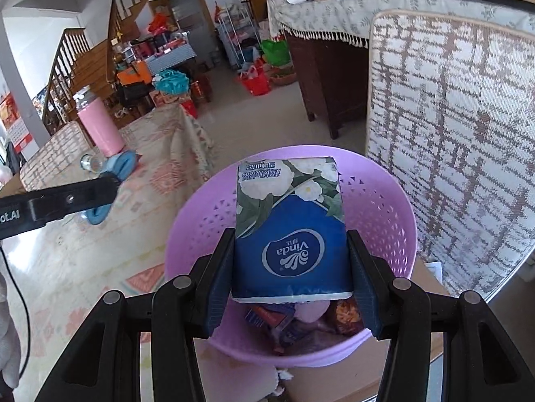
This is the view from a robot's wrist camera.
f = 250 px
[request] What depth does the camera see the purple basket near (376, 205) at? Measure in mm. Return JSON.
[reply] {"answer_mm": 246}
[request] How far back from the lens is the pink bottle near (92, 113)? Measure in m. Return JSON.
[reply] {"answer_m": 0.425}
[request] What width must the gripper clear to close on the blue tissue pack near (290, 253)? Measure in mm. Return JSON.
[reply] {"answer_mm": 49}
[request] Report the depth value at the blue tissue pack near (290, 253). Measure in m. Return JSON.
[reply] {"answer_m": 0.101}
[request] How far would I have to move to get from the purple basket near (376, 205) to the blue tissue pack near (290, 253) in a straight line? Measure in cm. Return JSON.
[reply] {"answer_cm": 17.0}
